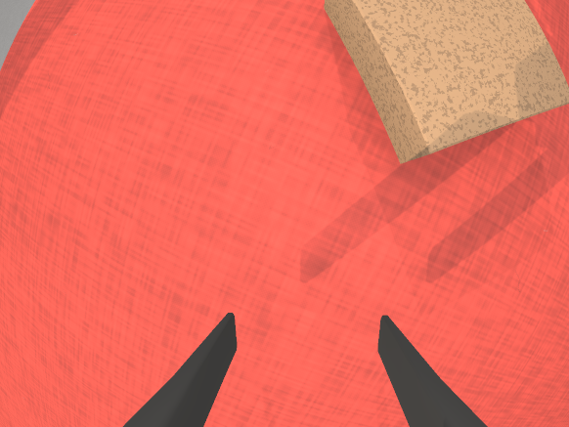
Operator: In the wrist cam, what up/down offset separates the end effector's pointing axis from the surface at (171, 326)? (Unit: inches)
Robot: 0.5 in down
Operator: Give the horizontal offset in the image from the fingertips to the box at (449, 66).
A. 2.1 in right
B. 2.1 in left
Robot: A
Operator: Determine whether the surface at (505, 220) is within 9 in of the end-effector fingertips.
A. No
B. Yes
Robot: B
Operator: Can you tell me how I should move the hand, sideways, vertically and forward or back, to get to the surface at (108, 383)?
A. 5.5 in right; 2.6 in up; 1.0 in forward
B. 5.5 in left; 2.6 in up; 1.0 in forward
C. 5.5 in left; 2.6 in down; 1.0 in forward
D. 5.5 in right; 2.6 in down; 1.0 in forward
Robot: C
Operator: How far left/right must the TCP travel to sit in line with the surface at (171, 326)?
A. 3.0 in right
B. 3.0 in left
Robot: B
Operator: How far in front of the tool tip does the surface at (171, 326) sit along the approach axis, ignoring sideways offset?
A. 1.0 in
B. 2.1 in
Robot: A
